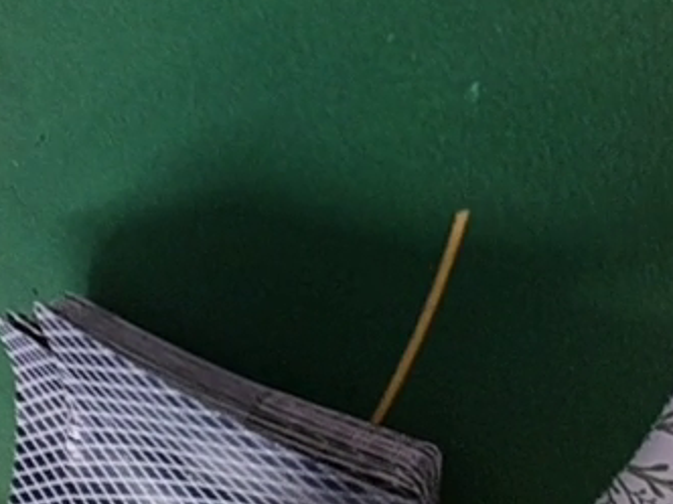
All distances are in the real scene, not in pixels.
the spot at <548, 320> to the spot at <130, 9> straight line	9 cm.
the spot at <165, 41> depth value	11 cm.
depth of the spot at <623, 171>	8 cm.
